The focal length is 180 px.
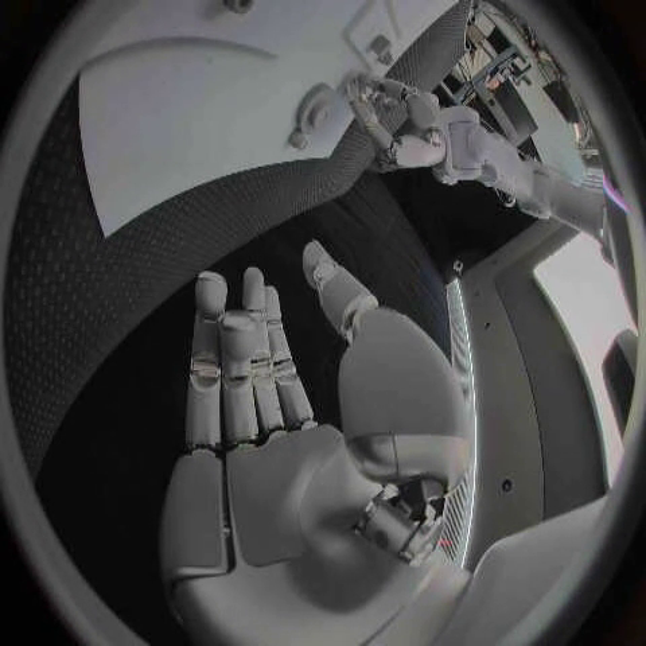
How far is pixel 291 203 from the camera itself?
1.240 ft

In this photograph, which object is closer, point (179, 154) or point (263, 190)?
point (179, 154)

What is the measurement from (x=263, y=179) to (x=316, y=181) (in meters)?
0.211

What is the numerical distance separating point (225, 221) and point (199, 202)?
0.066 m

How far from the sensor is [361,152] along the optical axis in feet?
1.532

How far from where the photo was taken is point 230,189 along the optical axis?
0.624 feet

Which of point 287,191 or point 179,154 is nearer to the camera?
point 179,154

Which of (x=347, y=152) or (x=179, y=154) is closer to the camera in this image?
(x=179, y=154)

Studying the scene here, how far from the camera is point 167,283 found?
200 mm

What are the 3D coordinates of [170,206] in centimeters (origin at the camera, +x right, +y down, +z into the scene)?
(-14.7, -9.2, 13.0)

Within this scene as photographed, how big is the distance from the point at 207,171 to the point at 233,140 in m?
0.035

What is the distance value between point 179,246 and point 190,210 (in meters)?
0.045

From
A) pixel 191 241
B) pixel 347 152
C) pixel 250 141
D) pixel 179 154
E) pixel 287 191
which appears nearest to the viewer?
pixel 179 154

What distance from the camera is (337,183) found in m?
0.544

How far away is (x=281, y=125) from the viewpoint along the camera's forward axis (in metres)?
0.166

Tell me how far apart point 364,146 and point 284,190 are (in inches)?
12.87

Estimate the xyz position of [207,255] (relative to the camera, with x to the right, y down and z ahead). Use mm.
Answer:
(-174, -85, 248)

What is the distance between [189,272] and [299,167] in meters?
0.237

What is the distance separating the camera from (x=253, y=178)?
0.210 meters

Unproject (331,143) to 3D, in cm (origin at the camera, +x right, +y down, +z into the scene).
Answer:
(2.6, -28.1, 29.0)

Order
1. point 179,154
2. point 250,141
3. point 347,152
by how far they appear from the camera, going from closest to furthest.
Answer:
point 179,154 < point 250,141 < point 347,152

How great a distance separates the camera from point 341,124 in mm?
255

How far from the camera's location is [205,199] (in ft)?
0.547
